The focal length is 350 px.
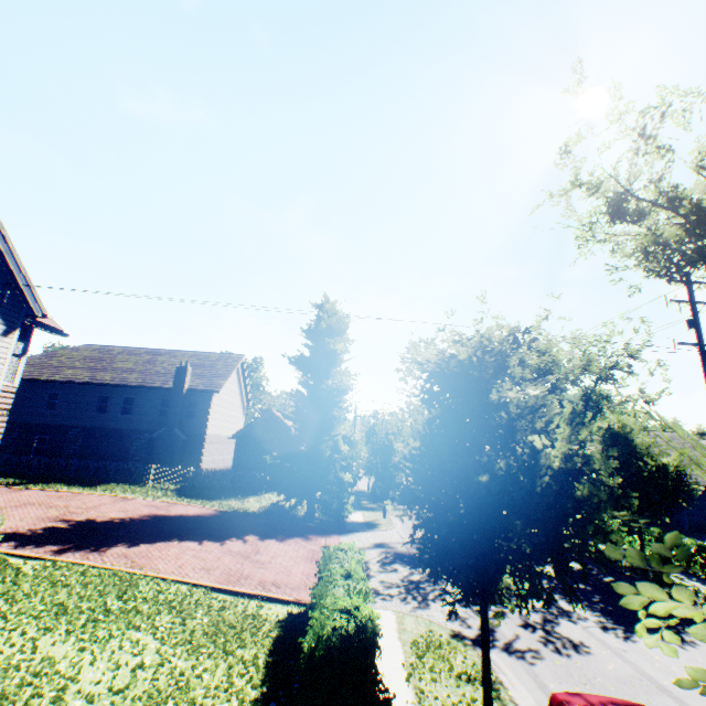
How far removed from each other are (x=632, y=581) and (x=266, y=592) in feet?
48.9

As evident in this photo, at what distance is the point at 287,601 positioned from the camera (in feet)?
34.3

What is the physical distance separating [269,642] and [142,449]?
2419cm

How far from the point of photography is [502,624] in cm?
1010

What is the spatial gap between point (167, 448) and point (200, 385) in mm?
5323

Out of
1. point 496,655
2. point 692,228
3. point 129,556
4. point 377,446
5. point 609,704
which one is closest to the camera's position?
point 609,704

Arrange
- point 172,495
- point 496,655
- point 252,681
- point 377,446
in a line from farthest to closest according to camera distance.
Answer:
point 377,446 > point 172,495 > point 496,655 > point 252,681

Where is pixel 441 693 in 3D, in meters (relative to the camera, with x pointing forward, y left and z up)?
(6.95, -1.75, -6.70)

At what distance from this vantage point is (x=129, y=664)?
21.7 feet

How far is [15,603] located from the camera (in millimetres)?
7809

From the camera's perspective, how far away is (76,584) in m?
9.15

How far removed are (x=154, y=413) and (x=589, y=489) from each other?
29954mm

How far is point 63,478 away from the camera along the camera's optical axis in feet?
76.9

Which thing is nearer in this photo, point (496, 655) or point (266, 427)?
point (496, 655)

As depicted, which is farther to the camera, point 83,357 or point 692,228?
point 83,357

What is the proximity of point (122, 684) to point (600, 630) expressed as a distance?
1201cm

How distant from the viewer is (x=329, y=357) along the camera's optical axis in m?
23.9

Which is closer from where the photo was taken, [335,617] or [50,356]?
[335,617]

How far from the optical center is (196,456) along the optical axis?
27531 millimetres

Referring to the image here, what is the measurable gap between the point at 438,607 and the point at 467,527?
6924 millimetres

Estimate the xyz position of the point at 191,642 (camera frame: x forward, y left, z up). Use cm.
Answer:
(760, 348, -623)

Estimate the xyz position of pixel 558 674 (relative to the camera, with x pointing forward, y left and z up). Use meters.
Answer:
(7.98, -4.65, -7.27)

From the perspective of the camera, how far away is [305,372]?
77.9 ft
